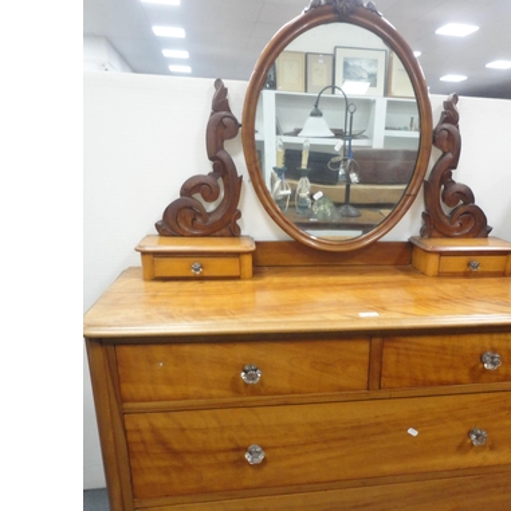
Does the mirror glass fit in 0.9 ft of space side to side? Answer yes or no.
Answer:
no
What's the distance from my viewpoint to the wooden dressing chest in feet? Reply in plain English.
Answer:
4.8 ft or so.
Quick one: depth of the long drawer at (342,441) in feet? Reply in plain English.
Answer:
Somewhere near 4.9 ft.
